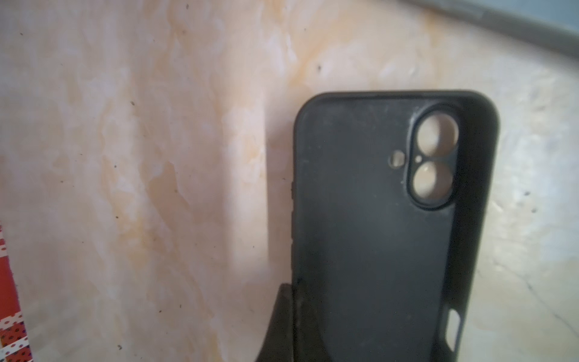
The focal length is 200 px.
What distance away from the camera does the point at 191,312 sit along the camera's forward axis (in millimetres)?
144

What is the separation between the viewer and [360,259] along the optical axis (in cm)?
9.8

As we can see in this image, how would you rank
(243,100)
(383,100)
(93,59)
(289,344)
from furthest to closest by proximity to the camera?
1. (93,59)
2. (243,100)
3. (383,100)
4. (289,344)

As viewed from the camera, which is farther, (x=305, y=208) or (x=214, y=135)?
(x=214, y=135)

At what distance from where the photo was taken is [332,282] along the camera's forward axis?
102 millimetres

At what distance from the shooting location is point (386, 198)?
0.093m

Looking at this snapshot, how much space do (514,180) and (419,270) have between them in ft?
0.173

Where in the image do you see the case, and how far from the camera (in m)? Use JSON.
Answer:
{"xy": [375, 234], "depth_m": 0.096}

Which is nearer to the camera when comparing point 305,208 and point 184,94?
point 305,208

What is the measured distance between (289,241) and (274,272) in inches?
0.86

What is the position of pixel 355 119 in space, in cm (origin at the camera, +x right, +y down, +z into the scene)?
(2.7, -2.4, 9.0)

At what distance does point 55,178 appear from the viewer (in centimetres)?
16.1

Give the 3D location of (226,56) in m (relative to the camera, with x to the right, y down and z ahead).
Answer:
(-0.036, -0.062, 0.110)

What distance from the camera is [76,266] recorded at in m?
0.171

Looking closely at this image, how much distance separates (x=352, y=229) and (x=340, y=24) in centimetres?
8.9

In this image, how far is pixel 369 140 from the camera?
3.55 inches

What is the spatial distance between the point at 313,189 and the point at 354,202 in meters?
0.020

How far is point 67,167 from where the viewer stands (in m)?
0.156
